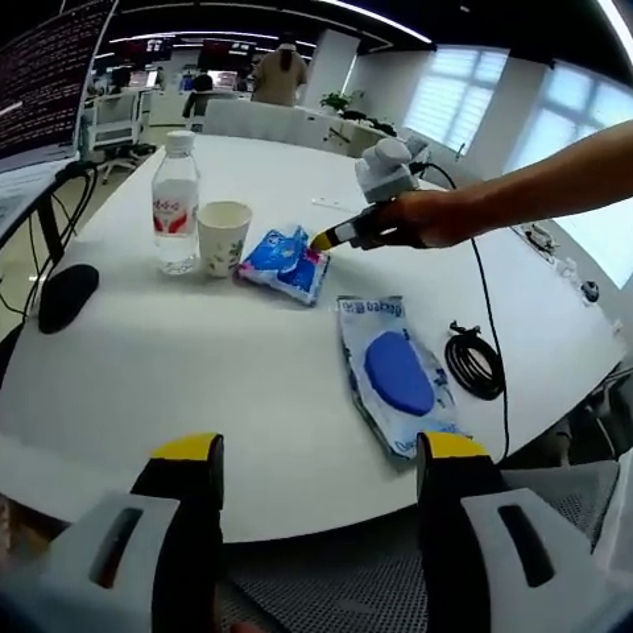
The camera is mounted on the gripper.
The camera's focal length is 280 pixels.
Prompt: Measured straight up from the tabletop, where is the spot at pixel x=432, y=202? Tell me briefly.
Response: It's 16.4 cm up.

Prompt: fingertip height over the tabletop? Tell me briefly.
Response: The drop is 11.4 cm.

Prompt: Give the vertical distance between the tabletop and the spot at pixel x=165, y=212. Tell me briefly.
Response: Its height is 9.1 cm.

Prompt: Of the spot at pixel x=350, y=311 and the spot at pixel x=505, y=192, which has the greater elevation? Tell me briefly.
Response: It's the spot at pixel x=505, y=192.

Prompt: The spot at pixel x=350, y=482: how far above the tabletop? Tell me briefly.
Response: It's 0.0 cm up.

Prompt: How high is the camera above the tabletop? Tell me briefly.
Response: The camera is at 23.3 cm.

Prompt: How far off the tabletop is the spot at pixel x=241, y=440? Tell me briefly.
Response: Its height is 0.0 cm.

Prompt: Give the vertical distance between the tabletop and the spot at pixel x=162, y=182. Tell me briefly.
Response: Its height is 12.4 cm.

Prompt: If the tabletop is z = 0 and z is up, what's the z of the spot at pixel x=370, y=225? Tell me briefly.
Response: Its height is 10.0 cm.

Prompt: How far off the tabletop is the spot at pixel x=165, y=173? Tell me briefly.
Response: Its height is 13.4 cm.

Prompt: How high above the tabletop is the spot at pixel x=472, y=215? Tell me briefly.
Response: It's 17.5 cm up.

